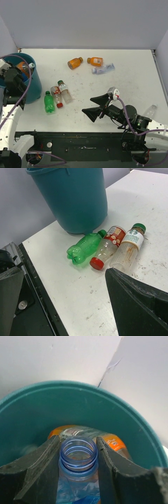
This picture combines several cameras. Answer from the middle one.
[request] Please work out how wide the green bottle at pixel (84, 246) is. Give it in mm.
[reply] 61 millimetres.
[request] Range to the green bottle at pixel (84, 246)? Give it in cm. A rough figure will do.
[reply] 47 centimetres.
